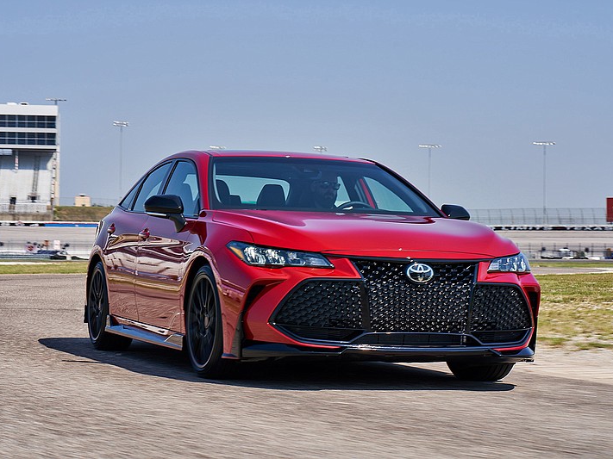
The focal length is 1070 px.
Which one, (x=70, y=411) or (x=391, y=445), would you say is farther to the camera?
(x=70, y=411)

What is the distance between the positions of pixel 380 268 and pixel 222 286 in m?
1.00

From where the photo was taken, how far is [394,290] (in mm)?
6534

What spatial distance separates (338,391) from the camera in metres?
6.50

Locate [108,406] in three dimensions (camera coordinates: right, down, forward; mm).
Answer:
(-1049, 935, 5664)

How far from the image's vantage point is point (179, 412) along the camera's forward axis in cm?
545

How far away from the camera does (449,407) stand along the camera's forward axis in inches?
232

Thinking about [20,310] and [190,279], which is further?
[20,310]

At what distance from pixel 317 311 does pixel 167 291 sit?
1588 millimetres

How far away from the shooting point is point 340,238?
6.62 meters

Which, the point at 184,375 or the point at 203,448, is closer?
the point at 203,448

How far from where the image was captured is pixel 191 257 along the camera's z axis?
7269 mm

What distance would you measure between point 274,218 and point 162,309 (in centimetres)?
132

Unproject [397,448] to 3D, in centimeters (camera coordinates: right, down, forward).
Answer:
(38, 92, 451)

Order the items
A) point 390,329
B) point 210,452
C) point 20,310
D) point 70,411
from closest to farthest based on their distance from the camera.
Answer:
point 210,452, point 70,411, point 390,329, point 20,310

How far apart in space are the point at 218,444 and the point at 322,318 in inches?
82.3

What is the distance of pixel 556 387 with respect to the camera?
7.14 m

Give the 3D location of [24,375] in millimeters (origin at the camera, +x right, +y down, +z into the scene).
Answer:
(-1852, 963, 7026)

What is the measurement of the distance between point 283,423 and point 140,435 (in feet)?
2.43

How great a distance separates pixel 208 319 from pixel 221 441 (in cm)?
249

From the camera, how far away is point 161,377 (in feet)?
23.2

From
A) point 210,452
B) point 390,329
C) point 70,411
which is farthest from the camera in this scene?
point 390,329

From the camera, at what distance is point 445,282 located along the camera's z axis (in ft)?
21.8
